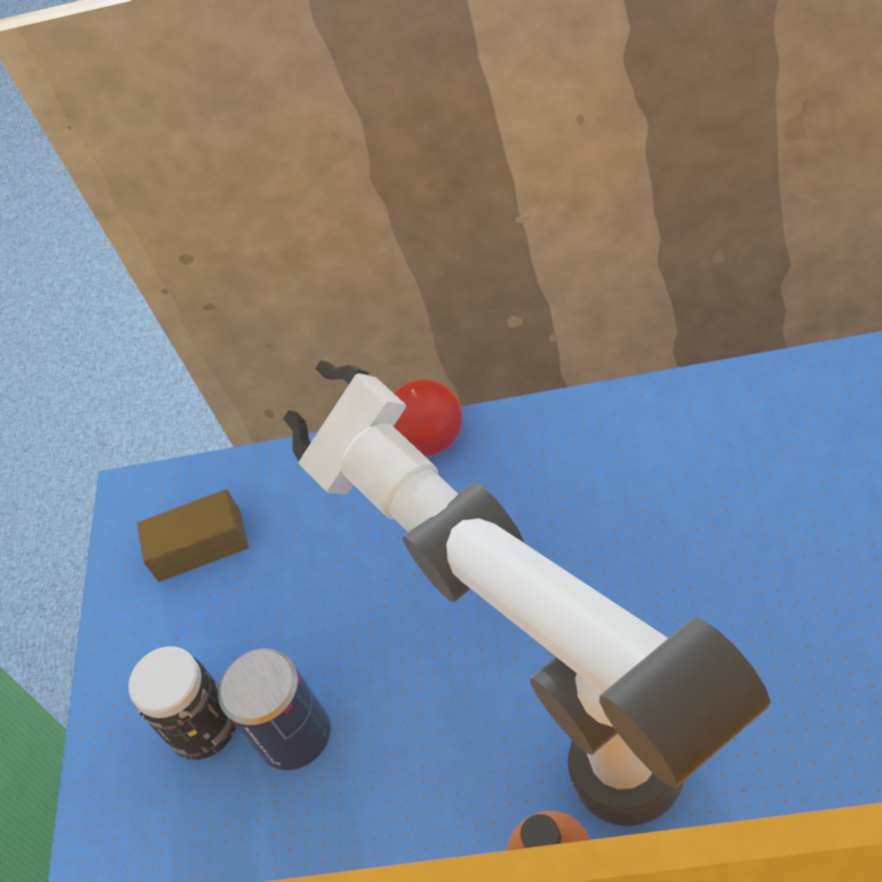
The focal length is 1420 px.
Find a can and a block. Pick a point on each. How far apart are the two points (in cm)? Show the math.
Can: at (274, 709), depth ≈ 124.0 cm
Block: at (192, 535), depth ≈ 145.6 cm
Difference in the image plane ≈ 17.5 cm
Depth difference = 145.6 − 124.0 = 21.6 cm
Total distance = √(difference in the image plane² + depth difference²) = √(17.5² + 21.6²) = 27.8 cm
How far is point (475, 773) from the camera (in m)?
1.281
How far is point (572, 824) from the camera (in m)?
1.125
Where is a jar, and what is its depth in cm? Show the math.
Position in the image: (181, 703)
Edges: (154, 729), (211, 676)
Span in pixels = √((211 − 154)² + (729 − 676)²) = 78 px
Real span ≈ 6.8 cm
Distance = focal length × real span ÷ span in pixels = 1420 × 6.8 ÷ 78 = 123.8 cm
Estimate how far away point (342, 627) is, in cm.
140.3
